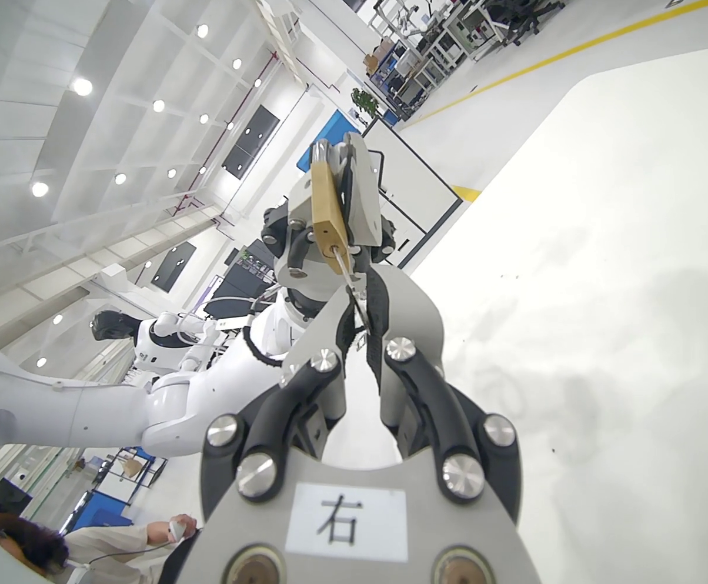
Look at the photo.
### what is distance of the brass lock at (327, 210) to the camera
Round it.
Approximately 12 centimeters

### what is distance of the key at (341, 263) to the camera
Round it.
Approximately 13 centimeters

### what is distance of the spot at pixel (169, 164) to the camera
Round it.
Approximately 522 centimeters

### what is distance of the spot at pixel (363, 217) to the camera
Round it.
Approximately 13 centimeters

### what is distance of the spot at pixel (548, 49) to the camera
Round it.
Approximately 233 centimeters

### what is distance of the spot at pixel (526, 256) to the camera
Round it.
Approximately 34 centimeters

